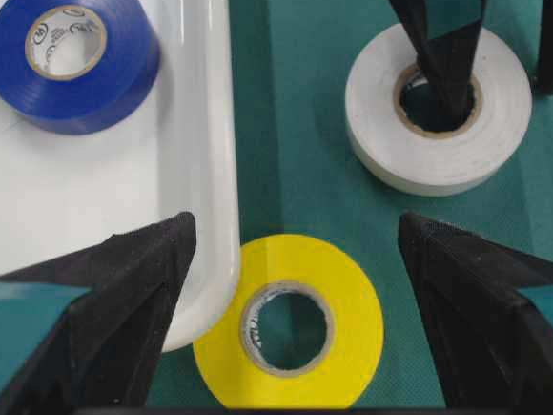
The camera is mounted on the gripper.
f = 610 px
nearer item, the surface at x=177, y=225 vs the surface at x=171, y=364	The surface at x=177, y=225.
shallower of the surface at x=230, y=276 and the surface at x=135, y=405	The surface at x=135, y=405.
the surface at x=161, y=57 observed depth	0.285 m.
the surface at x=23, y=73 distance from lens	0.264 m.
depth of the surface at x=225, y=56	0.239 m.
